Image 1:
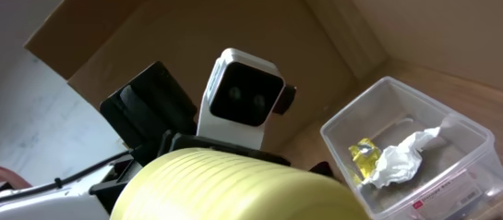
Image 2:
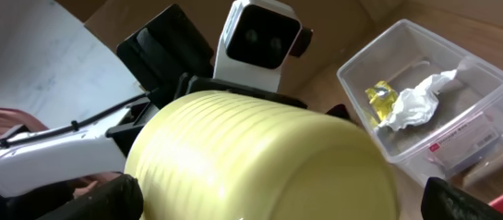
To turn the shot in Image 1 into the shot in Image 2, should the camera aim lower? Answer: yes
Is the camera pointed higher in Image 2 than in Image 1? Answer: no
